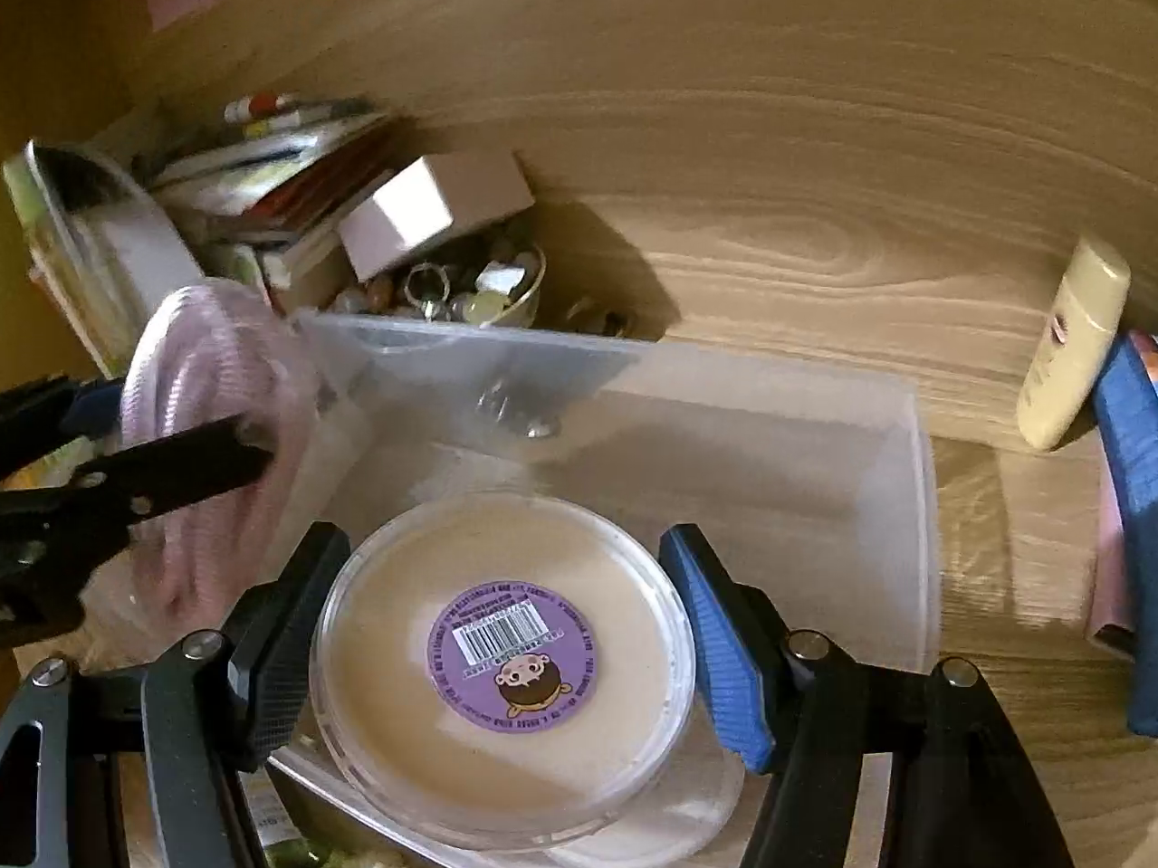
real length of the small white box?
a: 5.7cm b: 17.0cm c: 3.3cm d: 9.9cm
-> d
